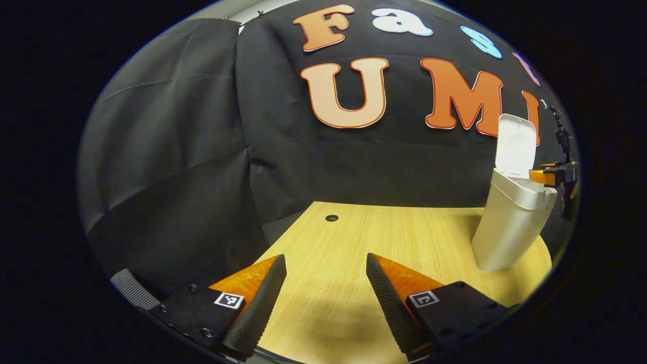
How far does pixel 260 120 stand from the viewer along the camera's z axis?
1.755 feet

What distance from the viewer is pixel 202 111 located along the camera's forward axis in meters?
0.388

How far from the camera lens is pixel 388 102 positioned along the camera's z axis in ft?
1.358

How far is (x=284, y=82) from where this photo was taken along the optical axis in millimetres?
477

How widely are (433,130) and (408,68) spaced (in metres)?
0.233

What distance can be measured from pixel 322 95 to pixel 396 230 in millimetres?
519

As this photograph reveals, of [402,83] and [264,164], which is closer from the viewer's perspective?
[402,83]

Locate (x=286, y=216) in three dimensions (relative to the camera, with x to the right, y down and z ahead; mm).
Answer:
(-152, 159, 661)

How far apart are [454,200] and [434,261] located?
11.69 inches

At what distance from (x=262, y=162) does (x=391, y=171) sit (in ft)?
1.511

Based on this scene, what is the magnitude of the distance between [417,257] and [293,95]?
65.7 centimetres

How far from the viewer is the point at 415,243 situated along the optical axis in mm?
380

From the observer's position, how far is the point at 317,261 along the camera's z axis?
0.367m

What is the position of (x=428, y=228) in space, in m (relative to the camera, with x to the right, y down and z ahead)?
(0.323, 0.160, 0.424)

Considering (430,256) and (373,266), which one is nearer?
(373,266)

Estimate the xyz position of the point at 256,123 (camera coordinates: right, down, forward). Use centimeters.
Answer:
(-24.1, -23.9, 54.2)

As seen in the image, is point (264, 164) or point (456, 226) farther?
point (264, 164)

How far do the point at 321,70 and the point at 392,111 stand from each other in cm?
26.9

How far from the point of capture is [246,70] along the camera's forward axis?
0.448 metres

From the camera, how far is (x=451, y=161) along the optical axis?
16.58 inches

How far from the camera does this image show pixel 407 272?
95 mm

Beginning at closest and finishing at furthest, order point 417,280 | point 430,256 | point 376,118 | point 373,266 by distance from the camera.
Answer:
point 417,280
point 373,266
point 430,256
point 376,118

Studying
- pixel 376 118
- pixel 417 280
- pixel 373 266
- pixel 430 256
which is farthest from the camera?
pixel 376 118
